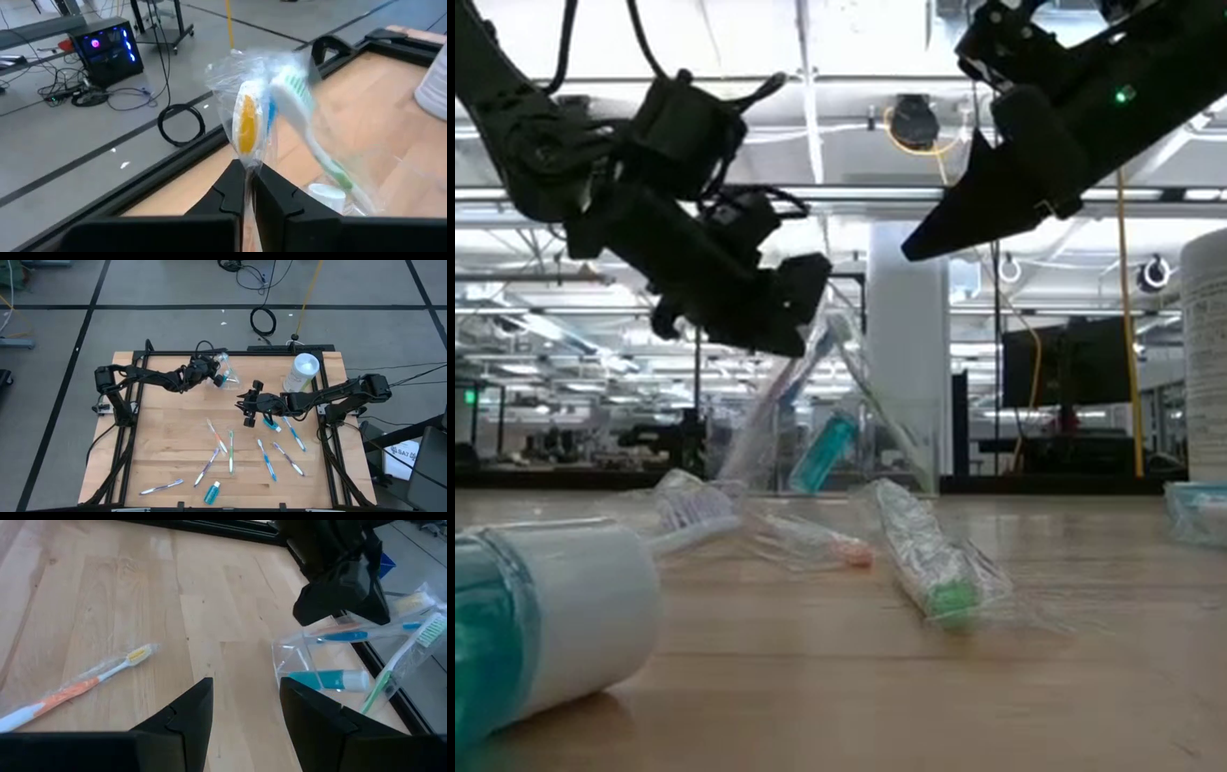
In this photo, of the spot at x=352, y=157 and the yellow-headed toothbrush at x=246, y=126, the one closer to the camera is the yellow-headed toothbrush at x=246, y=126.
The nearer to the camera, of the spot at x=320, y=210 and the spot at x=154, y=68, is the spot at x=320, y=210.
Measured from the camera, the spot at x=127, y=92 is 1982 millimetres away.
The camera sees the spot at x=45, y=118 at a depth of 1787 millimetres.
